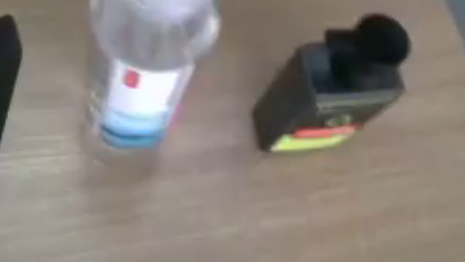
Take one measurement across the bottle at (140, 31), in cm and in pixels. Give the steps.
Real size ≈ 5.6 cm
Opposite edges: (90, 30), (218, 34)
Size in pixels = sqrt((218 - 90)^2 + (34 - 30)^2) = 128 px
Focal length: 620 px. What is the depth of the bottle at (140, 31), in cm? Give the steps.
Depth = focal length * real size / size in pixels = 620 * 5.6 / 128 = 27.1 cm
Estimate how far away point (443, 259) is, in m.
0.43
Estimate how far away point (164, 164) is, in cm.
41.0
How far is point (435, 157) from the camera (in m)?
0.46
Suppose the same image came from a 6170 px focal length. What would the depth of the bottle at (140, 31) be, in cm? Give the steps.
Depth = focal length * real size / size in pixels = 6170 * 5.6 / 128 = 269.9 cm
